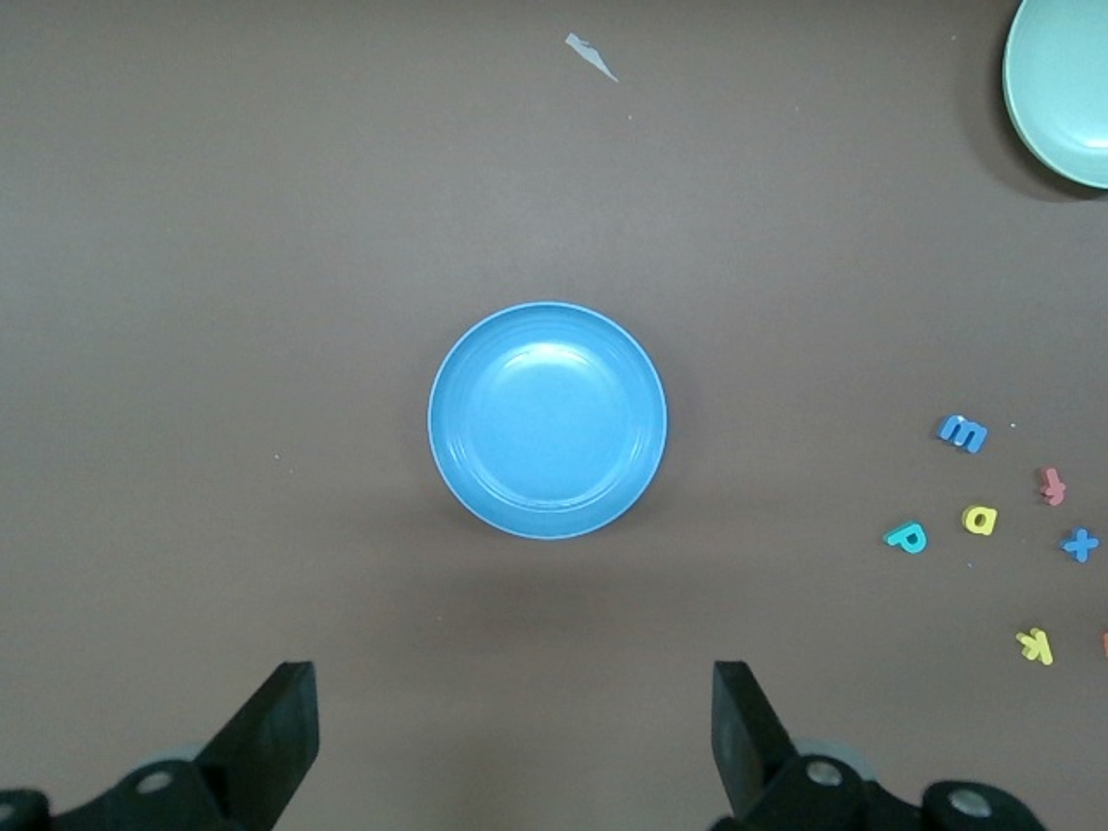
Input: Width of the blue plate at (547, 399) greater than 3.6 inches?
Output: Yes
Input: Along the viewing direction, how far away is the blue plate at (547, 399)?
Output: 22.6 inches.
